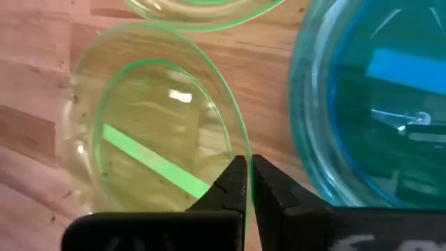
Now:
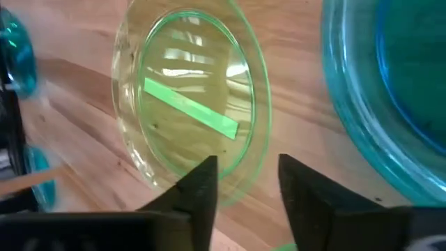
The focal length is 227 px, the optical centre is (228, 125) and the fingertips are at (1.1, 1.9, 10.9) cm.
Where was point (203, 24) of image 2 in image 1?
[172, 75]
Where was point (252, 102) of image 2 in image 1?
[230, 158]
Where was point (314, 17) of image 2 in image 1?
[276, 81]
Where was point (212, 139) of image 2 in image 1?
[175, 194]
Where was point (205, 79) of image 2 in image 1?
[174, 131]
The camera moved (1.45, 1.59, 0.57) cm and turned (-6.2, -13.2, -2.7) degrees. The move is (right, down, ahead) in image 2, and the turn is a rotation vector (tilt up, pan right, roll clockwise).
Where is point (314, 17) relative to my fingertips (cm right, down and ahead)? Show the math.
Match in image 1: (276, 81)
Lens distortion: small
Without the rotation = (276, 81) rotated by (6.2, 13.2, 2.7) degrees = (340, 54)
Shift in y = 54 - 17 = 37 px
Pixels from centre = 54 - 125 = -71 px
Depth = (focal length * move down - pixels from centre * move ahead) / shift = (227 * 1.59 - (-71) * 0.57) / 37 = (360.93 - (-40.47)) / 37 = 401.4 / 37 = 10.8 cm
Right of the camera = (x - centre x) * depth / focal length = (314 - 228) * 10.8 / 227 = 4.1 cm
Down from the camera = (y - centre y) * depth / focal length = (17 - 125) * 10.8 / 227 = -5.1 cm
Offset = (right, down, depth) - fingertips = (4.1, -5.1, 10.8) - (1.1, 1.9, 10.9) = (3.0, -7.0, -0.1) cm
If I closed now, would that point be between the fingertips? no
